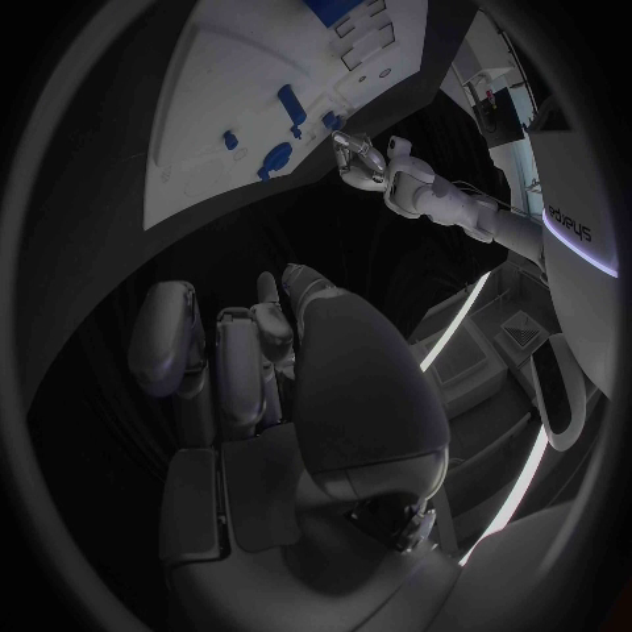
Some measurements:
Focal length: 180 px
> What is the distance between the camera and the spot at <464, 261>?
(A) 1.04 meters
(B) 0.63 meters
(C) 0.39 meters
(D) 1.72 meters
A
> Which is farther out, the spot at <424, 336> or the spot at <402, 279>?
(A) the spot at <402, 279>
(B) the spot at <424, 336>
B
> Please compute the straight-line distance between the spot at <464, 261> and the spot at <191, 210>.
(A) 0.74 meters
(B) 1.60 meters
(C) 0.34 meters
B
> How far back from the lens is the spot at <411, 304>?
(A) 2.14 meters
(B) 1.21 meters
(C) 0.68 meters
(D) 3.78 meters
B
> I need to know: is the spot at <421, 306> nearer the camera than the spot at <191, 210> is?
(A) Yes
(B) No
B
> The spot at <441, 292>: more than 3 meters from the lens or not?
(A) Yes
(B) No
B
> What's the straight distance from the spot at <411, 304> over to the spot at <421, 306>?
(A) 0.31 meters
(B) 0.11 meters
(C) 0.19 meters
B
